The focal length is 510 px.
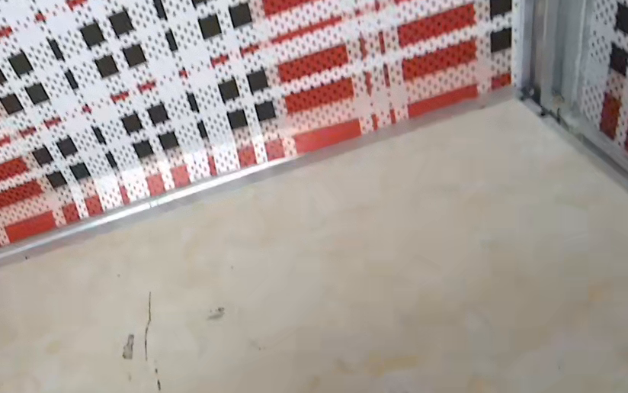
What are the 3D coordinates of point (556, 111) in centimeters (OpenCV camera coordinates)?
(21.2, -7.5, 57.2)

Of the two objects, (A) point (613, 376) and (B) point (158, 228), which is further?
(B) point (158, 228)

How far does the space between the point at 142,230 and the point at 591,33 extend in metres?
0.433

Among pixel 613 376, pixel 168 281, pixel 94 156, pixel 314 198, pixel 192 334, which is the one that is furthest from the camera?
pixel 94 156

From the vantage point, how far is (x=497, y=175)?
18.86 inches

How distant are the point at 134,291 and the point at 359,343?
0.647 ft

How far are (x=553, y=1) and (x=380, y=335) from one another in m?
0.324

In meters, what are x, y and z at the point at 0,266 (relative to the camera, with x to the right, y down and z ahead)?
(-0.350, 0.076, 0.508)

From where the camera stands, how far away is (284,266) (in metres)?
0.439

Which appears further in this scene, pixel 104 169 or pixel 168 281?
pixel 104 169

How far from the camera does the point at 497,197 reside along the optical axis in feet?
1.509

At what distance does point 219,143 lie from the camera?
0.568m

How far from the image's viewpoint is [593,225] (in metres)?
0.427

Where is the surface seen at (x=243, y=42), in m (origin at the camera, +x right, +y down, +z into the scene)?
(-0.072, -0.142, 0.510)

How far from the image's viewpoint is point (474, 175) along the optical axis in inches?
19.05

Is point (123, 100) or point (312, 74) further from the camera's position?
point (312, 74)

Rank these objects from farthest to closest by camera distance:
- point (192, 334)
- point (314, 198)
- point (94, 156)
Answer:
1. point (94, 156)
2. point (314, 198)
3. point (192, 334)

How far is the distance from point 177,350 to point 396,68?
0.339 meters

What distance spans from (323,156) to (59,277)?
298 mm

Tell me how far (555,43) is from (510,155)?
123 millimetres

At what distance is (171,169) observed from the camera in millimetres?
574

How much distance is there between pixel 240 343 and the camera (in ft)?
1.276

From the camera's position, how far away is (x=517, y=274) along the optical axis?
1.333 ft
